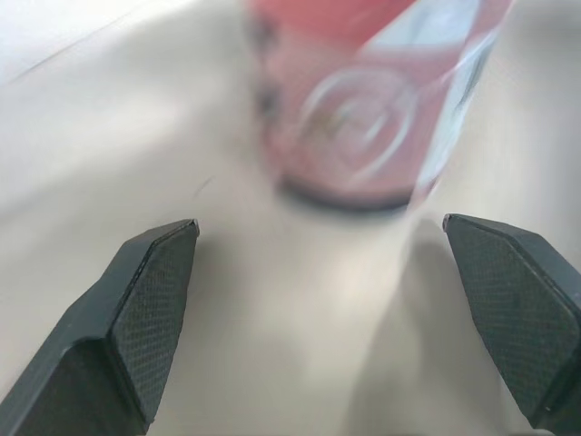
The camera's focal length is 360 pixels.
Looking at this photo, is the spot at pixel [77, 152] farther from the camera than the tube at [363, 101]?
yes

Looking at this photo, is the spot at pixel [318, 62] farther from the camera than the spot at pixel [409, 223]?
no

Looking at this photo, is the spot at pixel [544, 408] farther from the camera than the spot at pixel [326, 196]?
no

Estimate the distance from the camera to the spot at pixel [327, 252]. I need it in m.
0.099 m

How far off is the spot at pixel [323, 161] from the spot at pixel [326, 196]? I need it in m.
0.013 m

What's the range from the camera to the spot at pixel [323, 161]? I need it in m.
0.093 m

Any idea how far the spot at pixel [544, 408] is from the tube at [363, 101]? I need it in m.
0.067 m

